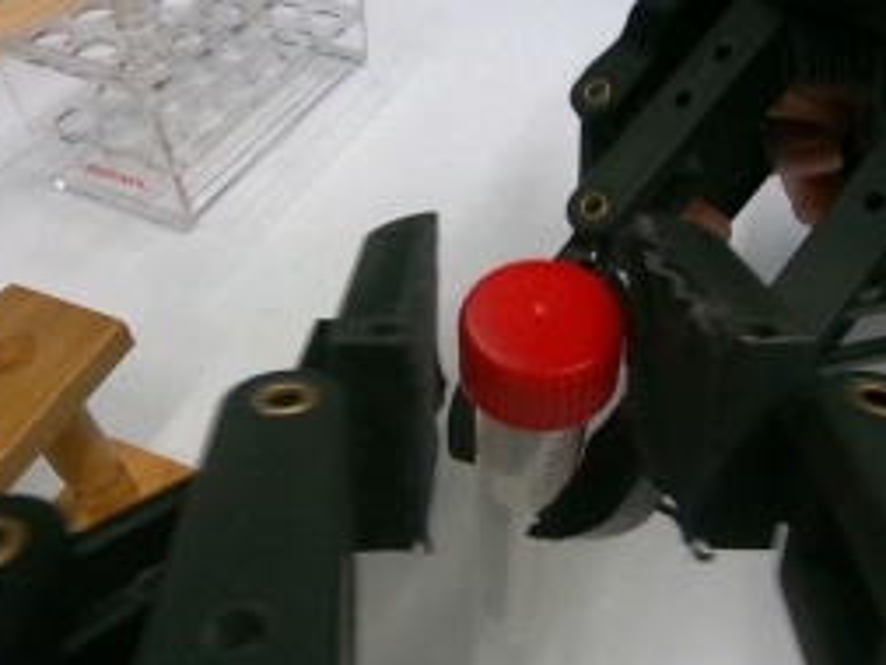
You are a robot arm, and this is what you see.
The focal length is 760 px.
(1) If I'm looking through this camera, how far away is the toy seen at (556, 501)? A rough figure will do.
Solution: I don't see any toy in this image.
(2) Jaw opening for the red cap seen at (537, 344)? A rough figure will do.
Solution: Edge to edge, the red cap seen at (537, 344) spans 2cm.
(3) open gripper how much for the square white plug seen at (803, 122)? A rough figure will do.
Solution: I can't find the square white plug in this picture.
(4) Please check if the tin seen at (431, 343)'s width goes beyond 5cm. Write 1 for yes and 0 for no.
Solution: I can't answer that: there isn't a tin in the photo.
